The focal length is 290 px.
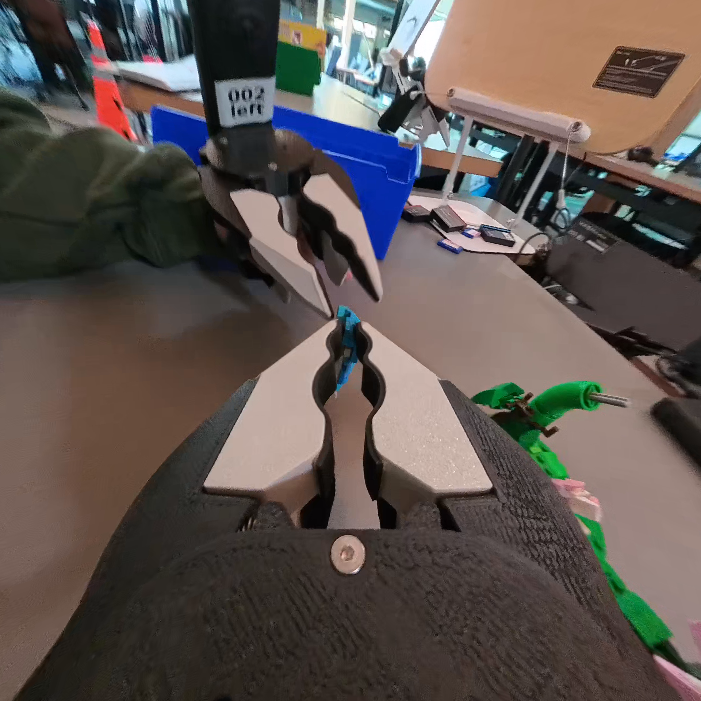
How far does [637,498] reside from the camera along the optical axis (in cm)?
19.8

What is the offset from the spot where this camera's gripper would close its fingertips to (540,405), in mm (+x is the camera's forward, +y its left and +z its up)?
(18, -111, -46)

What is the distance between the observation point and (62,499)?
0.141 meters

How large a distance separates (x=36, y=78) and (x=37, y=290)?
5.447m

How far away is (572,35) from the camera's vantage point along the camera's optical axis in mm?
370

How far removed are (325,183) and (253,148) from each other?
5.4 cm

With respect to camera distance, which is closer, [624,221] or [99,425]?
[99,425]

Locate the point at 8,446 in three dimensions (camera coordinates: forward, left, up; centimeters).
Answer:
(15.2, 17.7, -5.0)

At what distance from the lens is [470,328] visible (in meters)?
0.306

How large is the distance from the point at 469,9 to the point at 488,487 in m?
0.662

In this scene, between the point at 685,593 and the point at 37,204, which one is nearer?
the point at 685,593

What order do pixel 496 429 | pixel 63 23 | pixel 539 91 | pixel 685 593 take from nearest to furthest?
pixel 496 429 → pixel 685 593 → pixel 539 91 → pixel 63 23

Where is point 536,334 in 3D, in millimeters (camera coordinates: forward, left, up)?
(320, -203, 17)

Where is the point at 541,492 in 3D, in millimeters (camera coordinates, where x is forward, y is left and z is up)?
(63, -41, -31)

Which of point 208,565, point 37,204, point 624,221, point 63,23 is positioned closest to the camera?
point 208,565

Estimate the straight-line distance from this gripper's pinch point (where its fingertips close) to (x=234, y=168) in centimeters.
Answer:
13.0

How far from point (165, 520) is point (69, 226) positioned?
287 mm

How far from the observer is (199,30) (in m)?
0.151

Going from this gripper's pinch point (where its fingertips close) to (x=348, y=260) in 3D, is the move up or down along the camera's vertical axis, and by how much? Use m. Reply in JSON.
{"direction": "up", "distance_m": 0.042}

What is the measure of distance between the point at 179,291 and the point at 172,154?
113mm

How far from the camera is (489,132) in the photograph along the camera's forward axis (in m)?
2.489

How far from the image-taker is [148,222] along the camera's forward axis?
257mm

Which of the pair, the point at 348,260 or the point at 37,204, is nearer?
the point at 348,260

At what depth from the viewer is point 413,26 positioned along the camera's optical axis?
0.706 metres

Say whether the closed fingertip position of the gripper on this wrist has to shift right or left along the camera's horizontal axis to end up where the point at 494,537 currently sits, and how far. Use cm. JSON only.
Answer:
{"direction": "right", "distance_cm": 2.8}

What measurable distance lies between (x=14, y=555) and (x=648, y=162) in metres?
2.815

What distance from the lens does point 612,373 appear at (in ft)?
0.968
